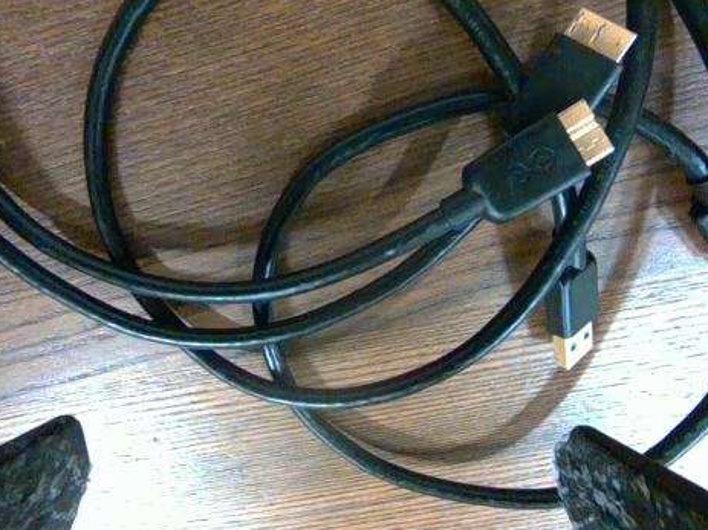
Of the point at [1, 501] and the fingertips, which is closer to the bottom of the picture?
The point at [1, 501].
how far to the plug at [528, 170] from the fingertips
2.7 in.
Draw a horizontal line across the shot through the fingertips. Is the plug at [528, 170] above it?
Yes.
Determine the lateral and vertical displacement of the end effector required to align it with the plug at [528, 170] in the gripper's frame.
1.6 in to the right and 1.8 in up.
